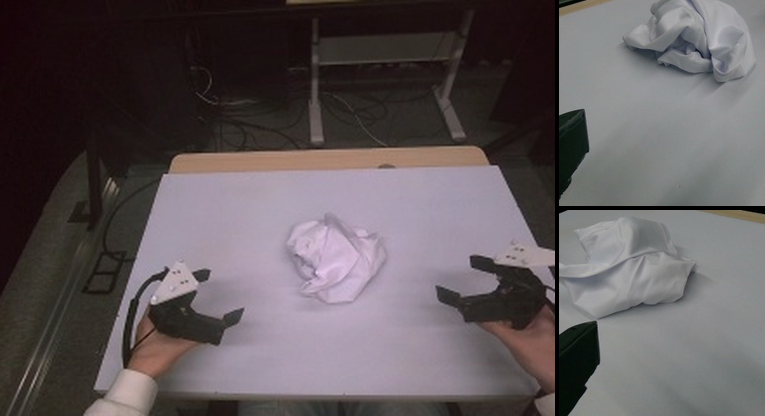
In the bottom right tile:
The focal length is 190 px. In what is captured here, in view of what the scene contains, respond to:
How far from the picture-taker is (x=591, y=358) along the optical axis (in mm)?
81

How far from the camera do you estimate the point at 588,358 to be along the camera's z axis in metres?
0.08

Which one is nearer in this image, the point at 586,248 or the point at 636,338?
the point at 636,338

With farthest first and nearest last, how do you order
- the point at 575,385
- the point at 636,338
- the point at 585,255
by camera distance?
the point at 585,255 > the point at 636,338 > the point at 575,385

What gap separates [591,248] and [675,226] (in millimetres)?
201

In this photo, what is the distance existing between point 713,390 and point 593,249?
228 mm

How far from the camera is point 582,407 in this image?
0.17 metres

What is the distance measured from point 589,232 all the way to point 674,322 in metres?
0.17

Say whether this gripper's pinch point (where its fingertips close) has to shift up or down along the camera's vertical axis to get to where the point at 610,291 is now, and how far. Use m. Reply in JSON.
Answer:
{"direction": "up", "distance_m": 0.032}

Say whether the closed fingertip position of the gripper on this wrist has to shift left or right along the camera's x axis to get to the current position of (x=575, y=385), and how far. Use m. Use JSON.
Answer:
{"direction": "left", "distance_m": 0.047}

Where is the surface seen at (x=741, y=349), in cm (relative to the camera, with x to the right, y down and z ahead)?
(8.1, 3.7, 18.6)

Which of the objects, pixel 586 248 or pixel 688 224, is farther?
pixel 688 224

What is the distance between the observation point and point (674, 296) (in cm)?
23.3

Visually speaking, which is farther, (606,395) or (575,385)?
(606,395)

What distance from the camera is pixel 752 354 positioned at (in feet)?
0.59

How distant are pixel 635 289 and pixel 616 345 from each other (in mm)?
69

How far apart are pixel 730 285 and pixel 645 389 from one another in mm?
173

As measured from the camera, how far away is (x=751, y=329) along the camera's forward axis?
200mm

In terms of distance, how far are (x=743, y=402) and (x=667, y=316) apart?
0.12 metres

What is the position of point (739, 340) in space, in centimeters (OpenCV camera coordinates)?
(8.2, 3.0, 19.3)

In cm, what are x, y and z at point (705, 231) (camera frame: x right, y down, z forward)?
(8.5, -16.1, 36.1)

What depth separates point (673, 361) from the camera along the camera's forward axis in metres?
0.19

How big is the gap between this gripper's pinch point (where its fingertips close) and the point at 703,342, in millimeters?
95

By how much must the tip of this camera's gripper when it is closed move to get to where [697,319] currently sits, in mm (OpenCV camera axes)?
(28, 1, 109)

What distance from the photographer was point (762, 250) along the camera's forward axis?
0.29 m

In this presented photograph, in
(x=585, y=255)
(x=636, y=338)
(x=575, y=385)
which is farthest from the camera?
(x=585, y=255)

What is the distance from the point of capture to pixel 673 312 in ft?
0.77
